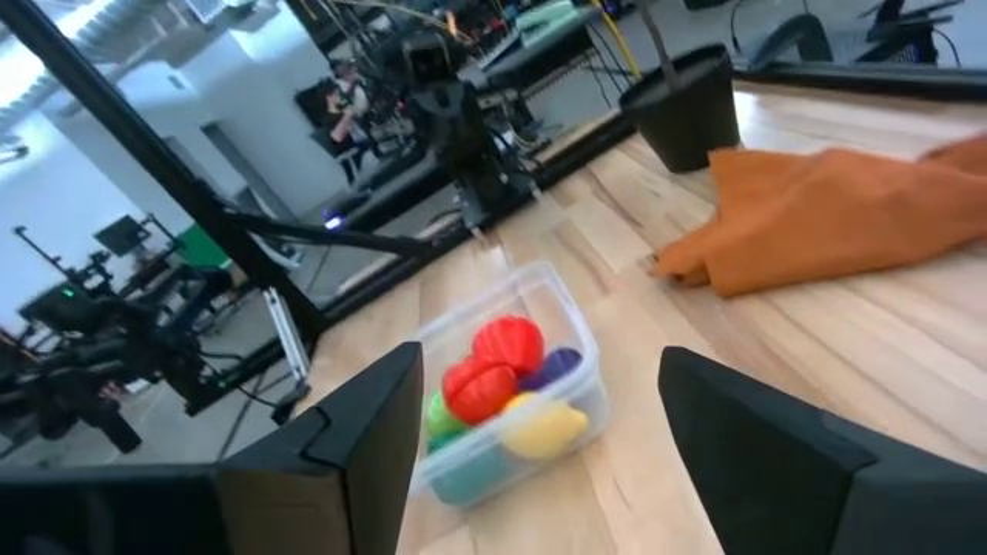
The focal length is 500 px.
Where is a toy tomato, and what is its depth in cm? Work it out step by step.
Position in the image: (478, 380)
Edges: (445, 404), (513, 370)
Size in pixels = √((513 - 445)² + (404 - 370)²) = 76 px
True size ≈ 5.3 cm
Distance = focal length · true size / size in pixels = 500 · 5.3 / 76 = 34.9 cm
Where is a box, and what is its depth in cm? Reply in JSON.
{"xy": [501, 452], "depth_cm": 31.4}
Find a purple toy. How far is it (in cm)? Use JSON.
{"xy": [563, 359], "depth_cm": 36.1}
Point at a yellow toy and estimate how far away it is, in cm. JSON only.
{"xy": [540, 438], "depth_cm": 31.5}
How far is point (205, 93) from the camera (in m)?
4.446
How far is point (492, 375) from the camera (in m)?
0.349
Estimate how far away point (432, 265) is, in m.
0.774
